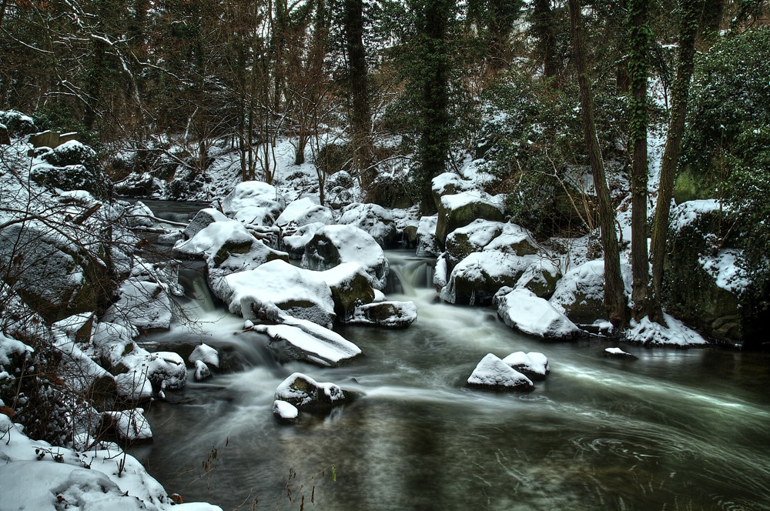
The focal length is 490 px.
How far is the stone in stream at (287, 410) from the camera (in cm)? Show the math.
Edge pixels: (272, 410), (298, 410)
Real size ≈ 33.2 cm
Size in the image = 298 - 272 = 26 px
Depth = focal length × real size / size in the image = 490 × 33.2 / 26 = 625.7 cm
